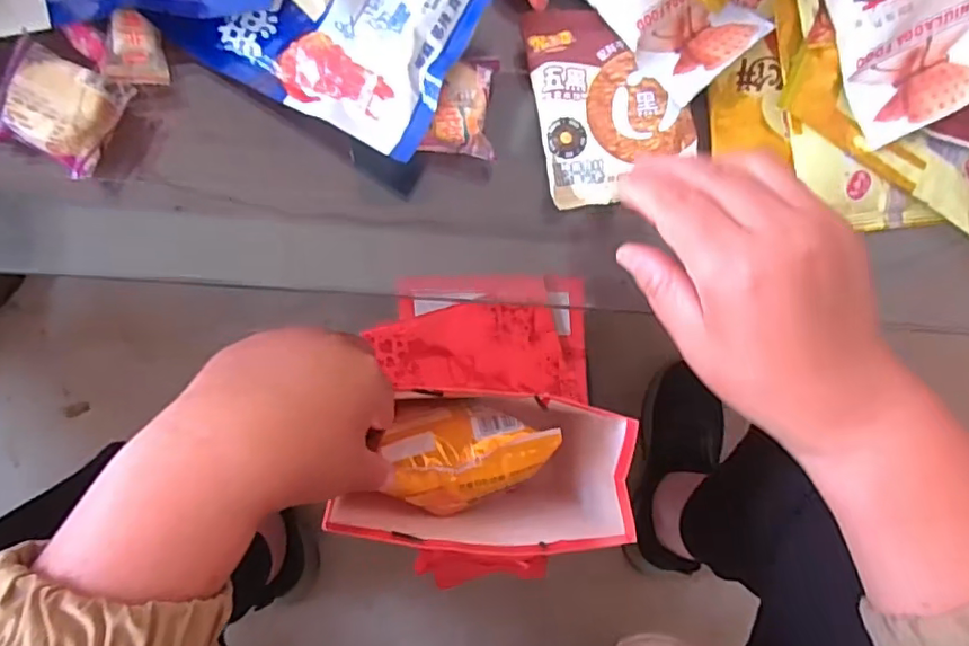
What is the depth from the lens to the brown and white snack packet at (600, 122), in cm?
35.0
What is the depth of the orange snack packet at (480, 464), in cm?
46.7
